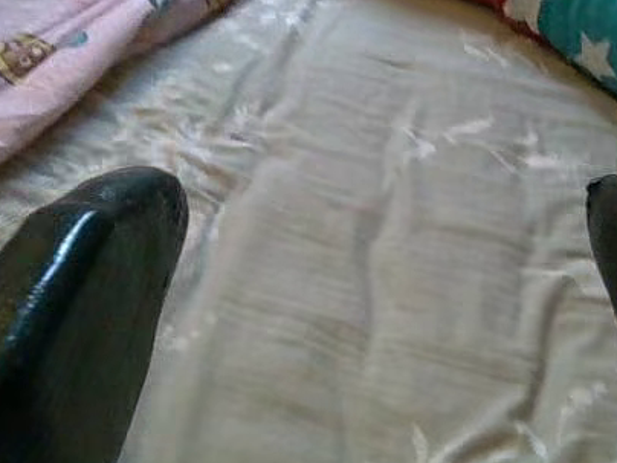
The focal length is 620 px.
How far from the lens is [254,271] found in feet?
1.726

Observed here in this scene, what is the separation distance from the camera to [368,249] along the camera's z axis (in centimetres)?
55.3

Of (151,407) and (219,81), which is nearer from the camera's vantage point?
(151,407)

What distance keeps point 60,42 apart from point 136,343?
0.697 metres

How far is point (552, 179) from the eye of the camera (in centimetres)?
63.7

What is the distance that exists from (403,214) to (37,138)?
14.62 inches

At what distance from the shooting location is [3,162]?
602 millimetres

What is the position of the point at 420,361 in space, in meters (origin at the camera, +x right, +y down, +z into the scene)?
(0.087, 0.101, 0.472)

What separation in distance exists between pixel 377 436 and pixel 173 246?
0.358m

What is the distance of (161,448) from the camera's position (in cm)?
41.0

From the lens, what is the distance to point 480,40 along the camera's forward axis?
827 mm

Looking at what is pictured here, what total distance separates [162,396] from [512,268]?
0.317 m

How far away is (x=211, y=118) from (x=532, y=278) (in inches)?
14.84

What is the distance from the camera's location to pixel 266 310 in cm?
49.7

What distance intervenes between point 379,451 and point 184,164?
343mm

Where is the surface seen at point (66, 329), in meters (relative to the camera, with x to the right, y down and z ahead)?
(-0.025, 0.010, 0.066)

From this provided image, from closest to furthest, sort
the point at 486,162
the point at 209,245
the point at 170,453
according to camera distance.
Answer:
1. the point at 170,453
2. the point at 209,245
3. the point at 486,162

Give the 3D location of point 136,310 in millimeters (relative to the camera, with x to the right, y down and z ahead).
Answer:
(-23, 11, 86)

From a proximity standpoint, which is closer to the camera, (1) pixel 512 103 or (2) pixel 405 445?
(2) pixel 405 445

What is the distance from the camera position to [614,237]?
0.091 metres

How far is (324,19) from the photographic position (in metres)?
0.853

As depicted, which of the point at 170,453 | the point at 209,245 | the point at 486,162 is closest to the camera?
the point at 170,453

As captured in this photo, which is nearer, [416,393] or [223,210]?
[416,393]
